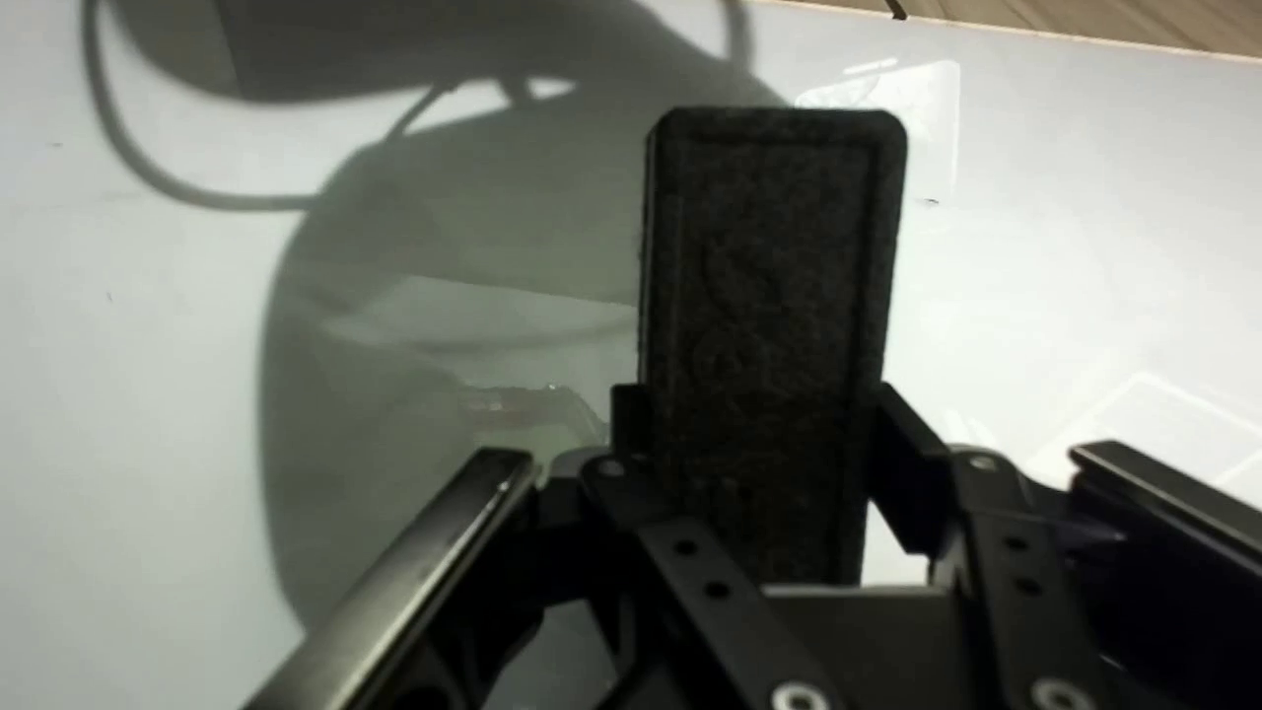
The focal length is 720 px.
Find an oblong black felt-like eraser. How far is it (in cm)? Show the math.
Location: (773, 190)
Endpoints: (640, 336), (883, 350)
Size in the image = √((883 - 640)² + (350 - 336)²) = 243 px
Real size ≈ 5.5 cm
Depth = focal length × real size / size in the image = 720 × 5.5 / 243 = 16.3 cm
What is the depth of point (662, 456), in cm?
16.7
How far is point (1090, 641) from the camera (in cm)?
7.6
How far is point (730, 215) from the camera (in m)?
0.162
